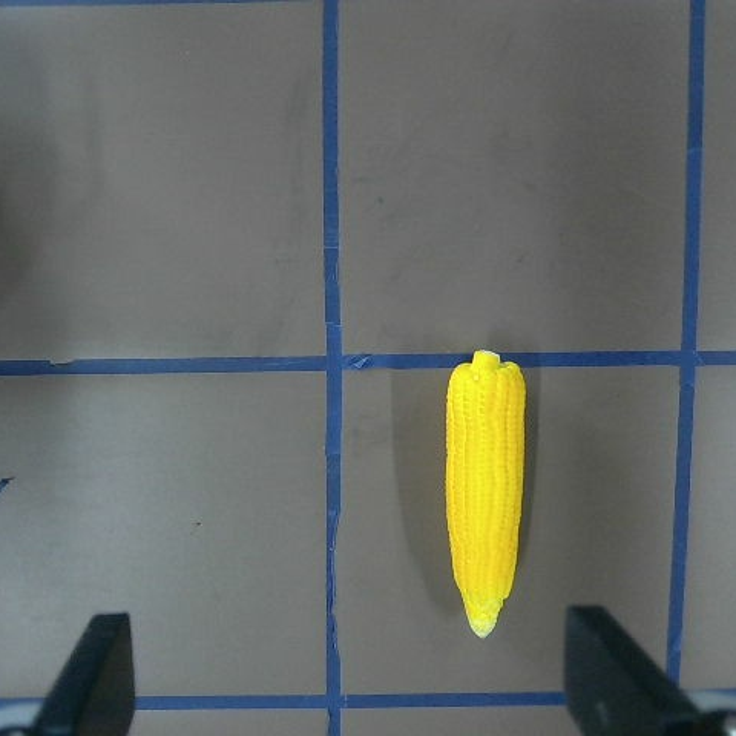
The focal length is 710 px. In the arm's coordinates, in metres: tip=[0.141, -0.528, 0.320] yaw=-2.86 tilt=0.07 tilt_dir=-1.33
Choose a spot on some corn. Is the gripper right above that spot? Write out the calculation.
Corn: at (483, 420)
Where the gripper would land: (312, 442)
Offset right in the image ≈ 0.103 m
Offset up in the image ≈ 0.017 m
Image right, in the arm's axes = (cos(yaw), sin(yaw)) = (cos(-2.86), sin(-2.86)) = (-0.961, -0.278)
Image up, in the arm's axes = (-sin(yaw), cos(yaw)) = (0.278, -0.961)
Move = offset right · image right + offset up · image up = 0.103 · (-0.961, -0.278) + 0.017 · (0.278, -0.961) = (-0.094, -0.045) m
Target = tip + move = (0.141, -0.528) + (-0.094, -0.045) = (0.047, -0.573) m
Distance to move = √((-0.094)² + (-0.045)²) = 0.104 m
Lined up (within 0.02 m)? 0.104 ≥ 0.02, so no
